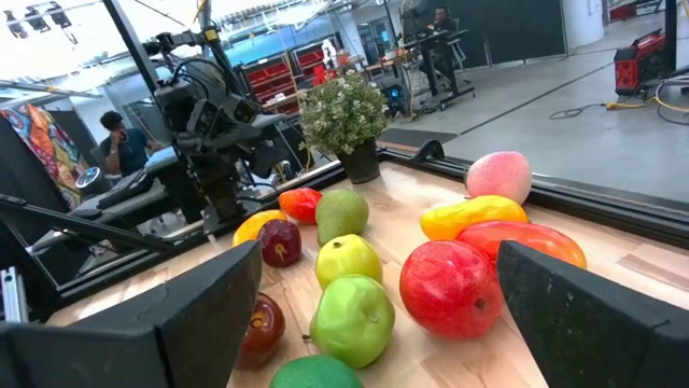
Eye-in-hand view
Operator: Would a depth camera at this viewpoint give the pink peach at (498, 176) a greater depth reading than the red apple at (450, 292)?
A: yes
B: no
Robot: A
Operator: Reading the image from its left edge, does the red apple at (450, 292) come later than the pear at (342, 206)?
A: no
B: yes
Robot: B
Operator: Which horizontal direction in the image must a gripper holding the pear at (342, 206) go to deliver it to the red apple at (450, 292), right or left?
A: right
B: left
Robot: A
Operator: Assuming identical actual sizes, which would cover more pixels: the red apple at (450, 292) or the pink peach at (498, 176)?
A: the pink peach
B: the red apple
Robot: B
